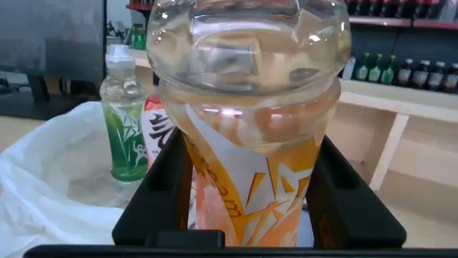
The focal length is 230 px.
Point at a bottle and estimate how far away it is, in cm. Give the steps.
Pixel: (123, 94)
Endpoints: (115, 45), (135, 181)
Span in the image = √((135 - 115)² + (181 - 45)²) = 137 px
Physical span ≈ 22.2 cm
Depth = focal length × physical span / span in the image = 230 × 22.2 / 137 = 37.3 cm
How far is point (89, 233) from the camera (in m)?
0.288
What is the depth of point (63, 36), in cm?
63.6
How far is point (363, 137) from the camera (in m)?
0.532
